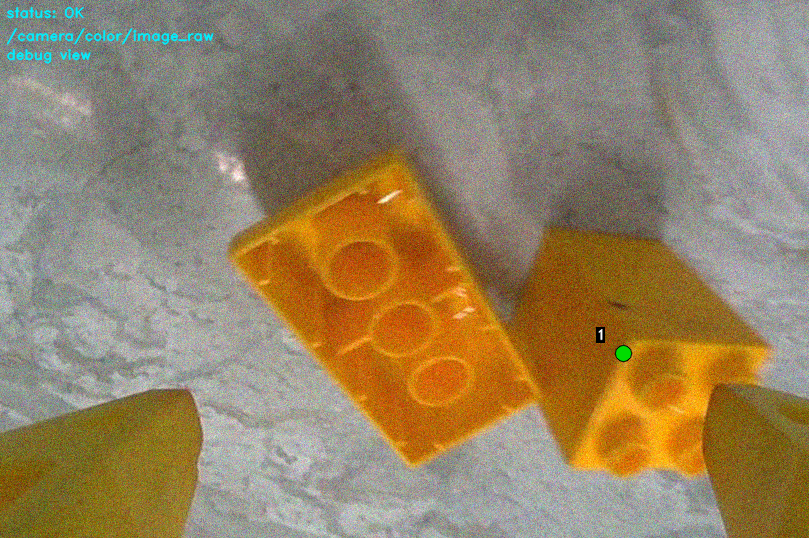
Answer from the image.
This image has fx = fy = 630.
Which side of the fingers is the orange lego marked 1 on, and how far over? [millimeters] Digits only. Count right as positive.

30

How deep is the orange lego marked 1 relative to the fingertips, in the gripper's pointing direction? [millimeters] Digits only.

16

